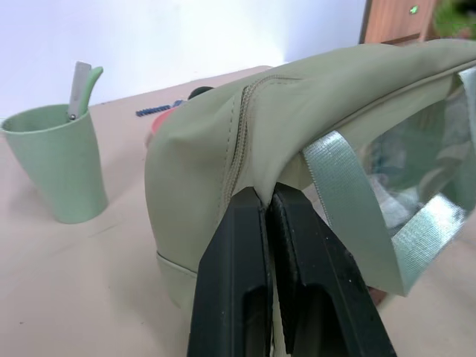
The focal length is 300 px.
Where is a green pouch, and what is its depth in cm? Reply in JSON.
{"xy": [55, 148], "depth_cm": 25.9}
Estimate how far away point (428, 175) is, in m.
0.171
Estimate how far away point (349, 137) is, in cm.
11.1
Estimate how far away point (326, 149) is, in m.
0.102
